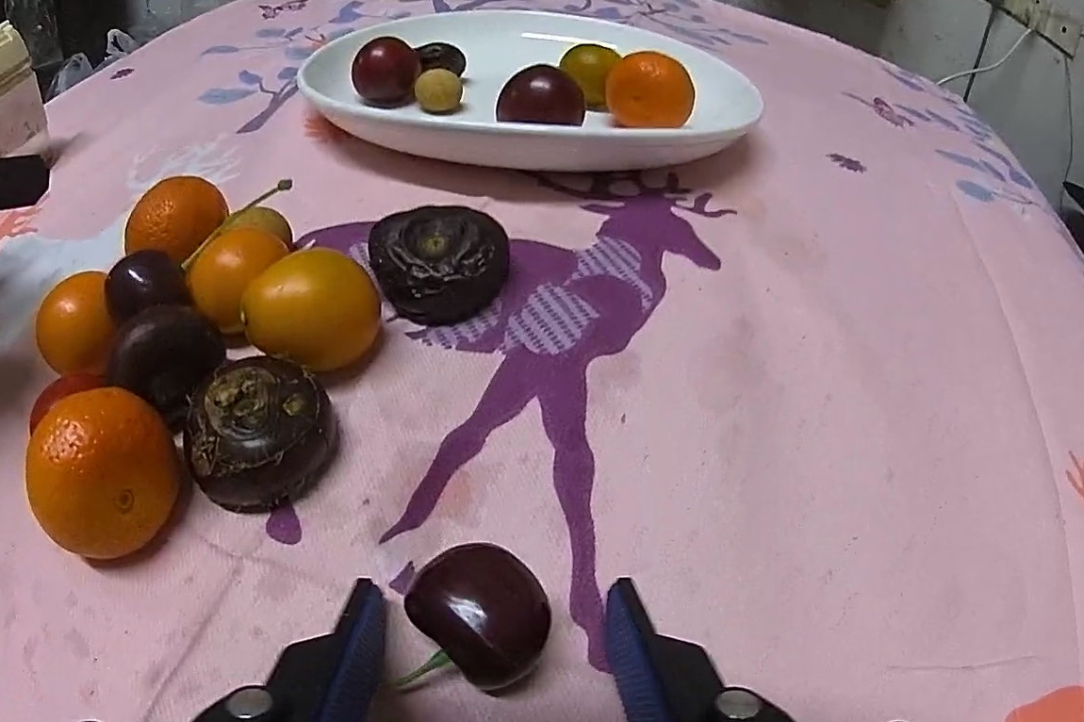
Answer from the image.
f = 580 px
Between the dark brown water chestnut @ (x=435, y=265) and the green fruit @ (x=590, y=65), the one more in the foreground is the dark brown water chestnut.
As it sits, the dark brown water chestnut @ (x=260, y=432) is 0.7 inches tall.
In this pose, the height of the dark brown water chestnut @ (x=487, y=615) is 0.7 inches.
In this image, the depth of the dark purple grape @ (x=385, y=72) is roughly 10.0 inches.
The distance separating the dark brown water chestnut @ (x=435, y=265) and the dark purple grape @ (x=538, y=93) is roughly 4.3 inches.
